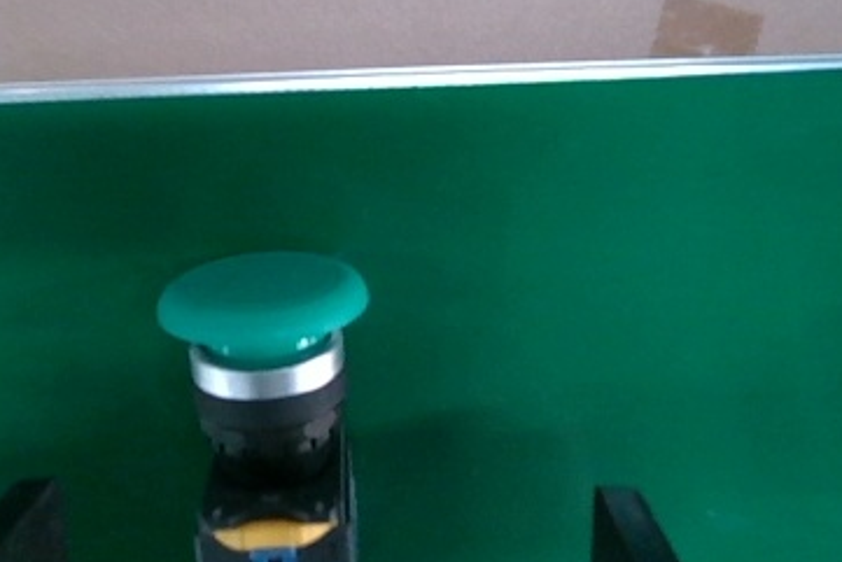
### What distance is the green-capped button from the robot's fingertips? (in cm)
3.9 cm.

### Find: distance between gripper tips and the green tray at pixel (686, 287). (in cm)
Close to 8.6 cm.

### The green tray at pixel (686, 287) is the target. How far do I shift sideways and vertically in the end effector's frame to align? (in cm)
It's 7.3 cm to the right and 3.4 cm up.

